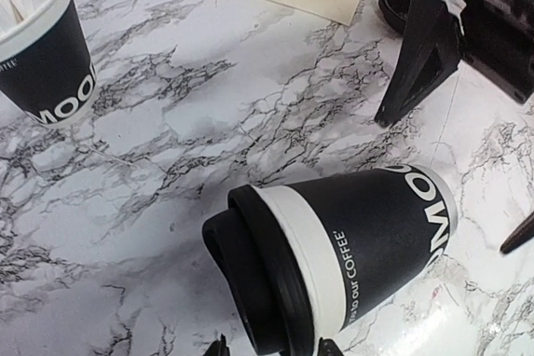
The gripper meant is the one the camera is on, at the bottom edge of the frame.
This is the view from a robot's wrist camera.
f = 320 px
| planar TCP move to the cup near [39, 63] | 5.5 inches to the left, 3.8 inches up |
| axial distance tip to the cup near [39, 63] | 3.9 inches |
